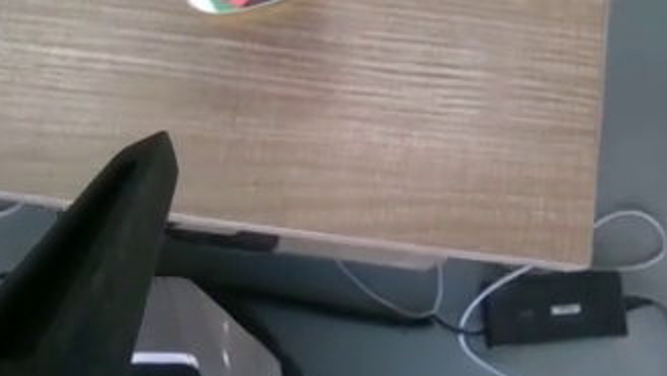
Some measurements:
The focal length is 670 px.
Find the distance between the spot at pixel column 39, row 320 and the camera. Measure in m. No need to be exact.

Somewhere near 0.08 m.

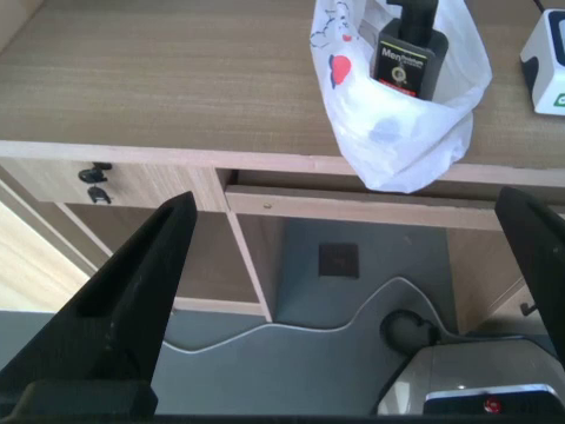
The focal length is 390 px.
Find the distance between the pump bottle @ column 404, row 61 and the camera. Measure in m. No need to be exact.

Somewhere near 0.37 m.

